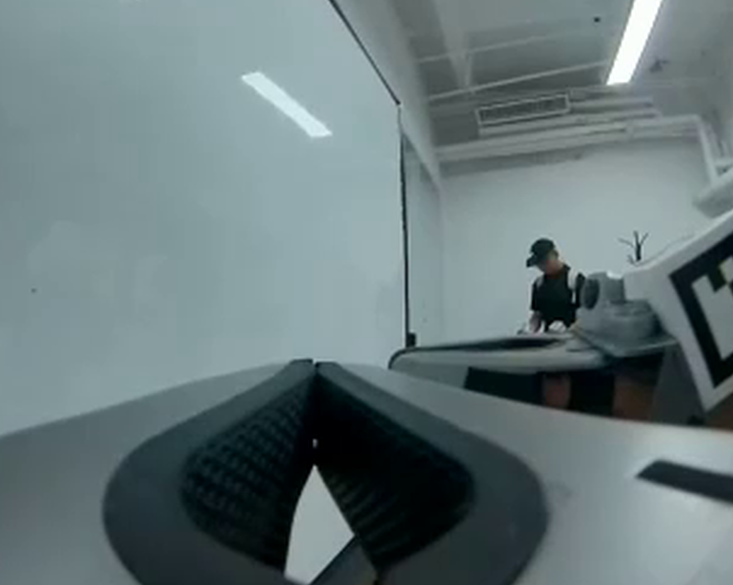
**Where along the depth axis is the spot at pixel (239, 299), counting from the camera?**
12.8 inches

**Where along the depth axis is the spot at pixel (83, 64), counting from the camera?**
6.1 inches

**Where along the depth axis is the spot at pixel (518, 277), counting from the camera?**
151.1 inches

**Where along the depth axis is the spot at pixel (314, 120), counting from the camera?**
17.7 inches

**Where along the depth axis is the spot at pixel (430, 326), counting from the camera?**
132.1 inches

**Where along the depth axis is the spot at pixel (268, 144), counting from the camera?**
14.0 inches

